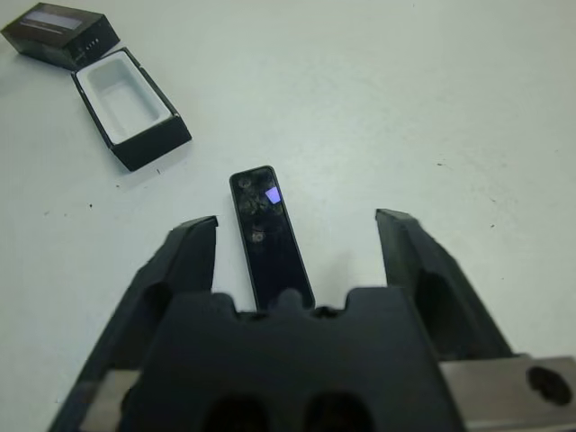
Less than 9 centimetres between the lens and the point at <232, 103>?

nope

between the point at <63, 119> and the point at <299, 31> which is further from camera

the point at <299, 31>

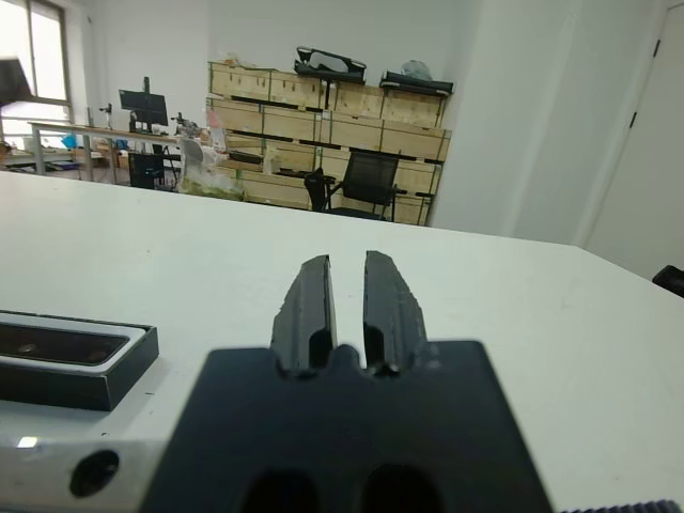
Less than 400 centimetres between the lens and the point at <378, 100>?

yep

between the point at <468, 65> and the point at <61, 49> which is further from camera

the point at <61, 49>

